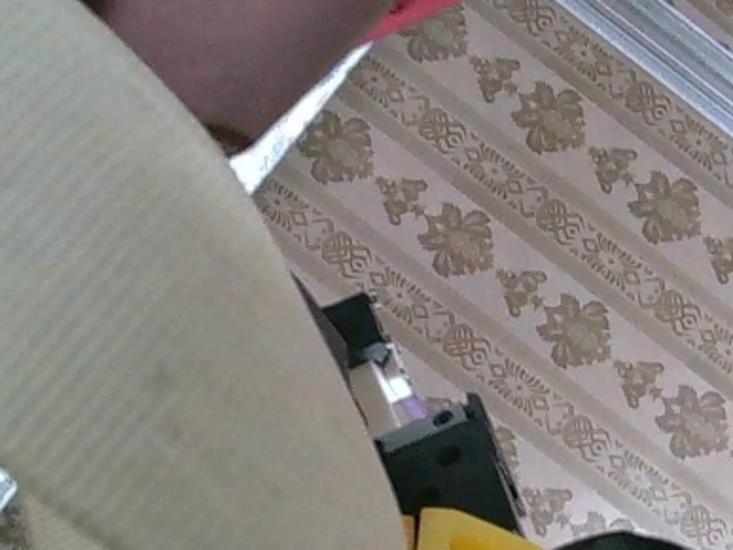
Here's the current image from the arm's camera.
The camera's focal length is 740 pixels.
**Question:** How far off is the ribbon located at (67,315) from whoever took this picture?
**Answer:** Close to 1.9 inches.

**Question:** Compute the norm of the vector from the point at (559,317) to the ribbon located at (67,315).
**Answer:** 25.1 inches or so.

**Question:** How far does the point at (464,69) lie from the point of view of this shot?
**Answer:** It's roughly 26.3 inches from the lens.

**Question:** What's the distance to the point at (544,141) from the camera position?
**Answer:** I'd estimate 26.2 inches.

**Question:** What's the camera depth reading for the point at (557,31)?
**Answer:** About 26.4 inches from the camera.

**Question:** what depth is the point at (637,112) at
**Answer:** 26.2 inches.

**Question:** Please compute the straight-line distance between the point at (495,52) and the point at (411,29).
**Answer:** Somewhere around 3.1 inches.

